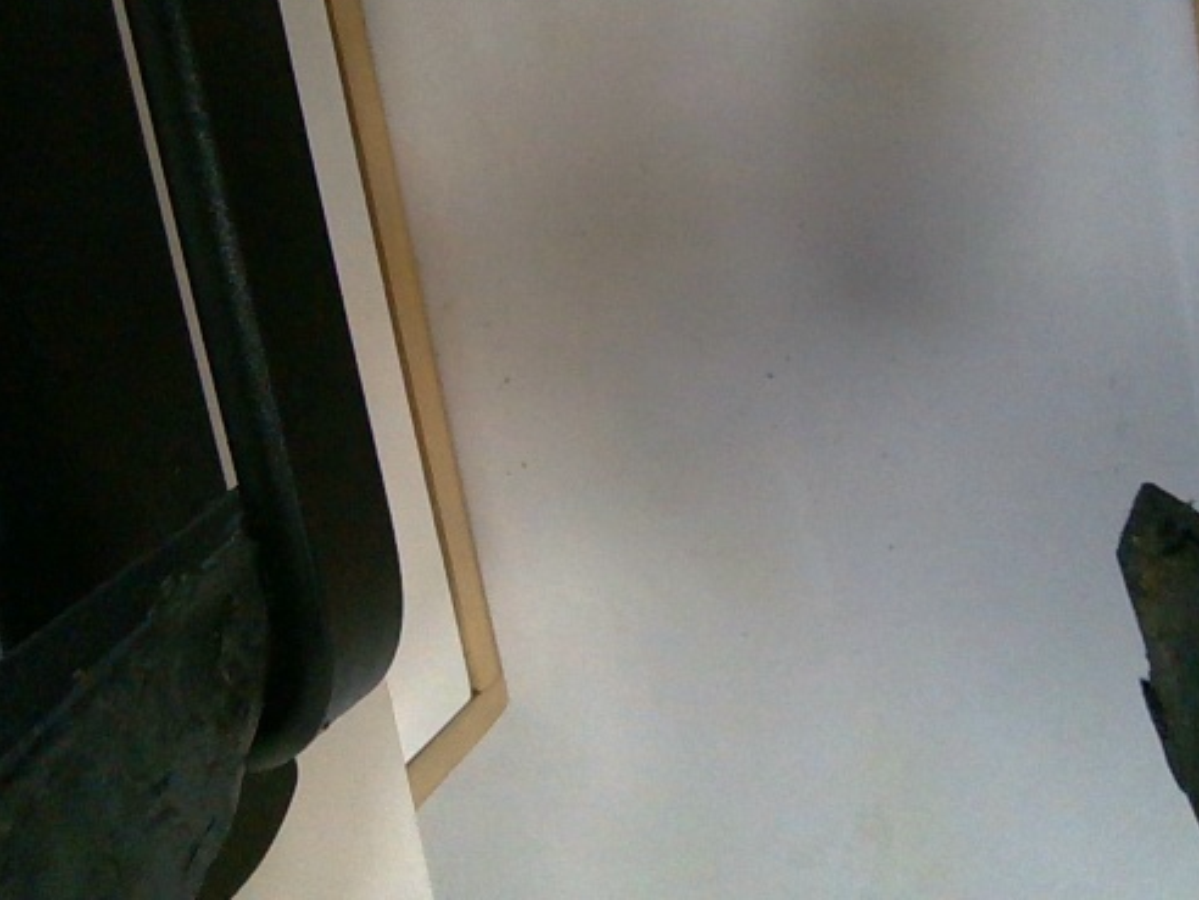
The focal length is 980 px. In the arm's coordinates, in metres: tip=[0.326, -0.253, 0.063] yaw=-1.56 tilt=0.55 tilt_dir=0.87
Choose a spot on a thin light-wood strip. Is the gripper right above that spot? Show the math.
Thin light-wood strip: at (388, 218)
Where the gripper would land: (911, 319)
Error right in the picture ≈ -0.153 m
Error up in the picture ≈ 0.019 m
Picture right, in the arm's axes = (cos(yaw), sin(yaw)) = (cos(-1.56), sin(-1.56)) = (0.011, -1.000)
Picture up, in the arm's axes = (-sin(yaw), cos(yaw)) = (1.000, 0.011)
Move = error right × picture right + error up × picture up = -0.153 × (0.011, -1.000) + 0.019 × (1.000, 0.011) = (0.017, 0.153) m
Goal = tip + move = (0.326, -0.253) + (0.017, 0.153) = (0.343, -0.100) m
Length of the move = √(0.017² + 0.153²) = 0.154 m
Lined up (within 0.02 m)? 0.154 ≥ 0.02, so no
